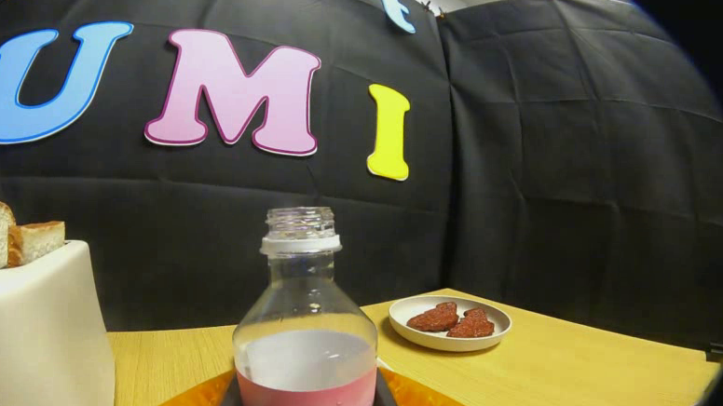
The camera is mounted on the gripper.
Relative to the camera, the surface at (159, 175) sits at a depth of 42.4 centimetres.
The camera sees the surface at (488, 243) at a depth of 101.0 centimetres.
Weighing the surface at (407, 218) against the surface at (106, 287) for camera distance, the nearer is the surface at (106, 287).
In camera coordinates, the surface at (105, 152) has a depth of 35.7 centimetres.
